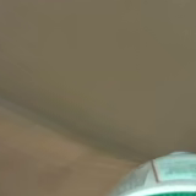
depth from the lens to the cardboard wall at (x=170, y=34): 0.381 m
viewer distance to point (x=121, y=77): 0.465 m
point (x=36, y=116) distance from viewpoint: 0.632 m
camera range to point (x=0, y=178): 0.554 m
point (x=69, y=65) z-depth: 0.510 m
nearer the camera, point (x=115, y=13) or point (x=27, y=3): Point (x=115, y=13)
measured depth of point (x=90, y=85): 0.512 m
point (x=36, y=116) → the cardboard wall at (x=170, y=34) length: 0.310 m
